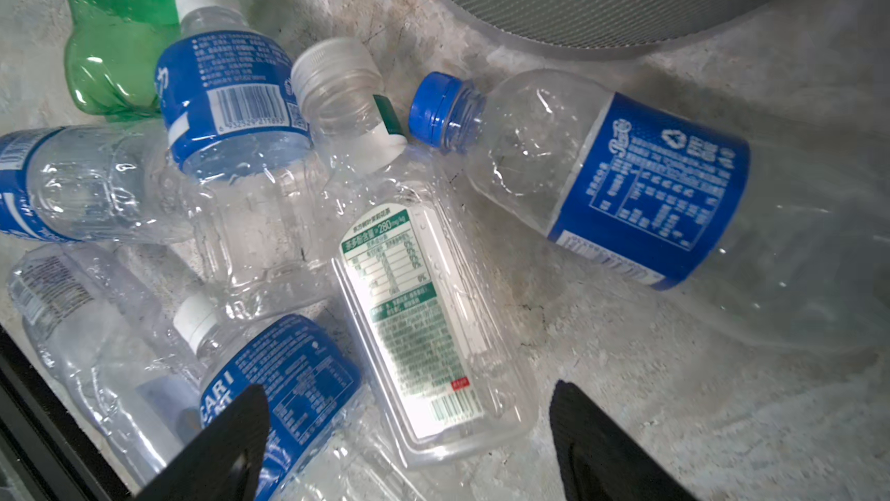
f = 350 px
how far forward must the claw go to be level with the green-and-white label seen at 412,308
Don't guess: give can't see it if it isn't shown. Answer: 3.3 cm
